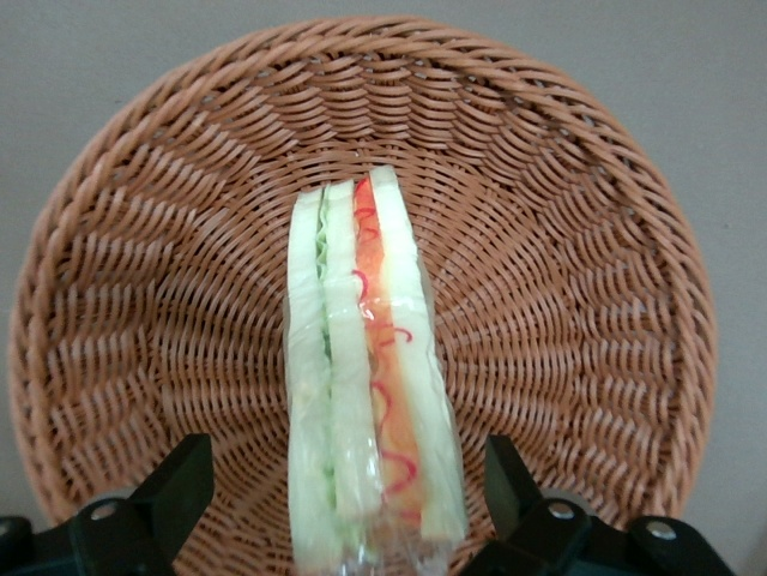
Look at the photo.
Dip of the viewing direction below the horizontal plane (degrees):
85 deg
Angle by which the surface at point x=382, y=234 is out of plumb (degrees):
47 deg
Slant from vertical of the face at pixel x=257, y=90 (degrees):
33 deg
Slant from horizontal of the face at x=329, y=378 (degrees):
39 deg
